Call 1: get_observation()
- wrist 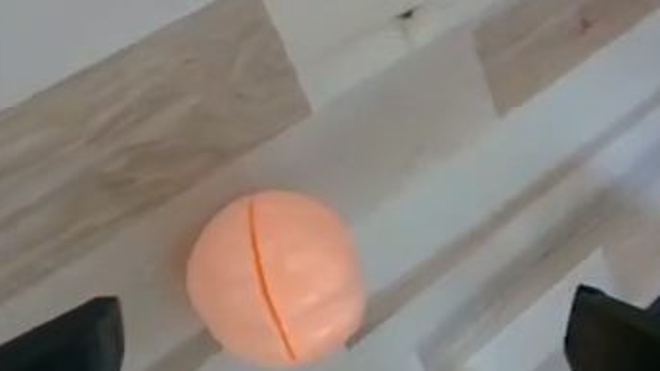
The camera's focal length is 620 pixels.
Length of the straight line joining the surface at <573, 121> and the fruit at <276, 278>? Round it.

0.17 m.

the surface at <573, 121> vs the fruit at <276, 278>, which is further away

The surface at <573, 121>.

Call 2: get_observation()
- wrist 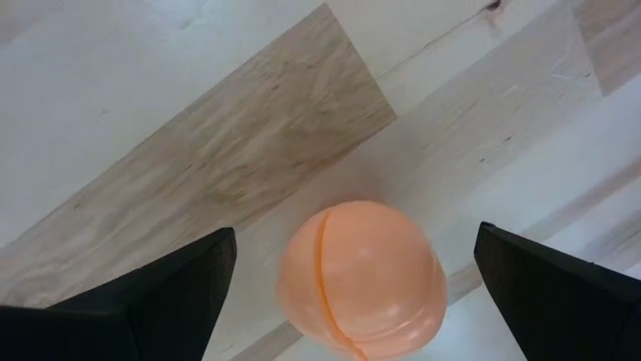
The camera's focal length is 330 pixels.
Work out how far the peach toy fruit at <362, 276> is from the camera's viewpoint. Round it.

0.09 m.

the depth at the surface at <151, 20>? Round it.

0.10 m.

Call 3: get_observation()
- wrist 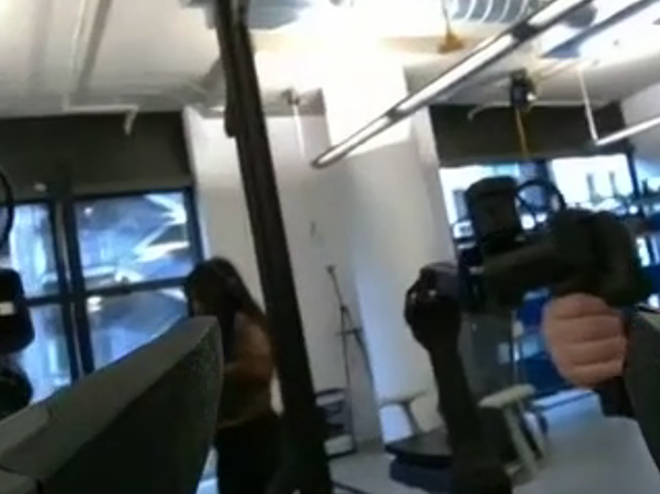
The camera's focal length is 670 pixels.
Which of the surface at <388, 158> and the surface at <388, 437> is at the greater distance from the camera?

The surface at <388, 158>.

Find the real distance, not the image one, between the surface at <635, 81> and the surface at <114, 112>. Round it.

4.24 m.

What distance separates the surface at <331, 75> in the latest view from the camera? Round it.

4.62 m.

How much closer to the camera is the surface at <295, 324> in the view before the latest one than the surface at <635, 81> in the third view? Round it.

5.41 m.

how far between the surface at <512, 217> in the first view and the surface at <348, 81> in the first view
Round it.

0.10 m.

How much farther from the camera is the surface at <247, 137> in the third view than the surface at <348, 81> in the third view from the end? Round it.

0.67 m.

